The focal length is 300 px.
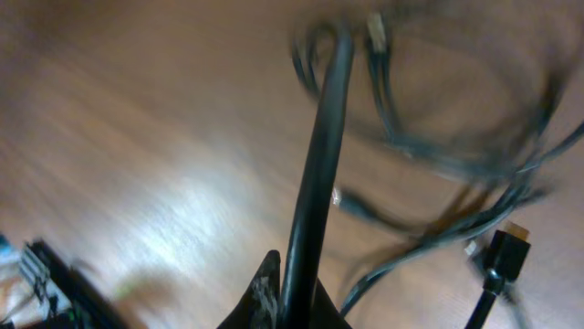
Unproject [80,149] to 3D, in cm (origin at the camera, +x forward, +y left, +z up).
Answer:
(48.2, 34.3, 2.3)

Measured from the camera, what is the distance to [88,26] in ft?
1.550

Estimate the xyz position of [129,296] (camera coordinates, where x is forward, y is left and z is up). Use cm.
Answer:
(43.2, 23.6, -19.6)

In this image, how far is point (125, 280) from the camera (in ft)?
1.429

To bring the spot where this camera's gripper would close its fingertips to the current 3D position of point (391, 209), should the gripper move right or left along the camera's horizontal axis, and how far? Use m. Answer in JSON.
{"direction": "right", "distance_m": 0.092}

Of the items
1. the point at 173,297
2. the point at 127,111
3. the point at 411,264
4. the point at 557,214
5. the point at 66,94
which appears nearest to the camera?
the point at 557,214

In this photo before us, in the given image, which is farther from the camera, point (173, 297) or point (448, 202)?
point (173, 297)

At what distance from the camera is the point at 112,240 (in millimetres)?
447

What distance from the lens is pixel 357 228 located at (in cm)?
28.1

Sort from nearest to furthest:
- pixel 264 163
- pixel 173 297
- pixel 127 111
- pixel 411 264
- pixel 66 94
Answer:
1. pixel 411 264
2. pixel 264 163
3. pixel 173 297
4. pixel 127 111
5. pixel 66 94

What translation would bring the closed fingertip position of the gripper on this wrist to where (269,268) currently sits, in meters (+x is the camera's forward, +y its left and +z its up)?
(-0.014, 0.005, 0.006)

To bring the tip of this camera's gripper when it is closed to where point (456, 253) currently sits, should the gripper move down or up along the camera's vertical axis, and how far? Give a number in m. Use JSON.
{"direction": "down", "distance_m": 0.040}

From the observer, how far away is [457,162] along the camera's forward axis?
0.244 m

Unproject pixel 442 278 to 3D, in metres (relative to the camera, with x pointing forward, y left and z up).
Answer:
(0.249, -0.129, -0.097)

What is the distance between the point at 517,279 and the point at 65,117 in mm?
645

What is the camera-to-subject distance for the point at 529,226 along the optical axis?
0.223m

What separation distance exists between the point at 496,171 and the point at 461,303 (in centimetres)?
11.2

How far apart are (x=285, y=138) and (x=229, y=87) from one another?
96 mm

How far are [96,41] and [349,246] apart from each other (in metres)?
0.486

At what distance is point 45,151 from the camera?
0.532 meters

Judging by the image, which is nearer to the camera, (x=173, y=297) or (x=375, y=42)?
(x=375, y=42)

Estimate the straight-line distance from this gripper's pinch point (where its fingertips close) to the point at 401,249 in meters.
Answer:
0.201

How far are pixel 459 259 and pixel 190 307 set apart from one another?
31.8 centimetres

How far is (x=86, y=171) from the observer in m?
0.476

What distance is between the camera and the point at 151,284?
0.410 metres

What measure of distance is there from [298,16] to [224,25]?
0.319ft

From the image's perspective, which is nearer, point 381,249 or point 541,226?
point 541,226
